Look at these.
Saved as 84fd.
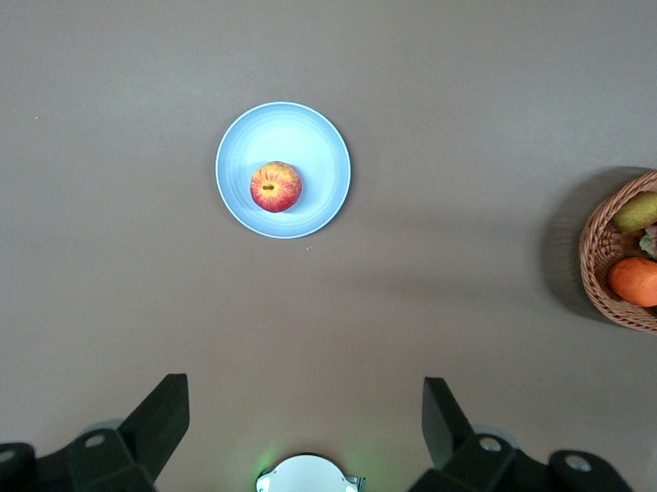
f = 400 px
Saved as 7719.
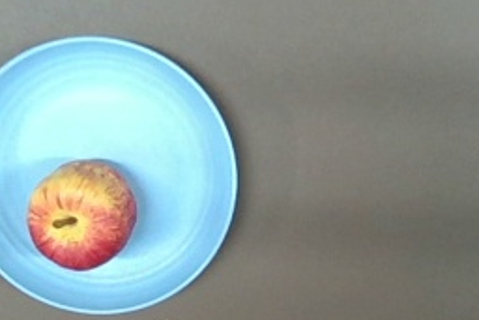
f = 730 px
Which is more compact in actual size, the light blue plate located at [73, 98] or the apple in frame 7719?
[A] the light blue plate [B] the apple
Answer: [B] the apple
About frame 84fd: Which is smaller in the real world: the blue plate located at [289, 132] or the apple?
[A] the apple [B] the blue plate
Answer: [A] the apple
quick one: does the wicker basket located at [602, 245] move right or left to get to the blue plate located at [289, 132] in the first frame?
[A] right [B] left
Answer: [B] left
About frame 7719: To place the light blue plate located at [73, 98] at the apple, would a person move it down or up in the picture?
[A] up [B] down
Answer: [B] down
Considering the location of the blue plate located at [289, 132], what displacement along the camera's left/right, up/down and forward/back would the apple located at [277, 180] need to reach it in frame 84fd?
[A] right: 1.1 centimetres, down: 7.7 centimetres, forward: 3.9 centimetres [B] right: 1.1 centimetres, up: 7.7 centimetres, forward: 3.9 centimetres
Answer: [B] right: 1.1 centimetres, up: 7.7 centimetres, forward: 3.9 centimetres
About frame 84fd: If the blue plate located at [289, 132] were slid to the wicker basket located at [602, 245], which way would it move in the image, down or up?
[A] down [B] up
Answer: [A] down
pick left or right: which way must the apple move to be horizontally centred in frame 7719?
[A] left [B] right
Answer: [B] right
